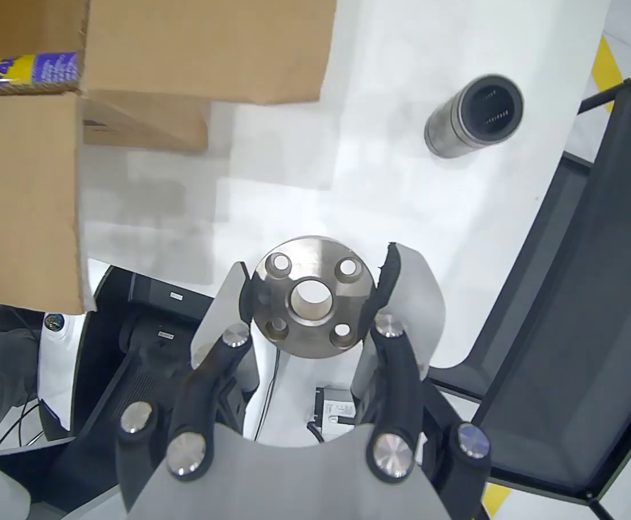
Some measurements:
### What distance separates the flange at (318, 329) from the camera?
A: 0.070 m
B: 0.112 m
B

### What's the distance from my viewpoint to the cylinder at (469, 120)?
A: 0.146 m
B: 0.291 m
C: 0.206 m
C

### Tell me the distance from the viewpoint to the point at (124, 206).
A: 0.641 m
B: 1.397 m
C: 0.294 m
C

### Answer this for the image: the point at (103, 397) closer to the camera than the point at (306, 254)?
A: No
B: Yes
A

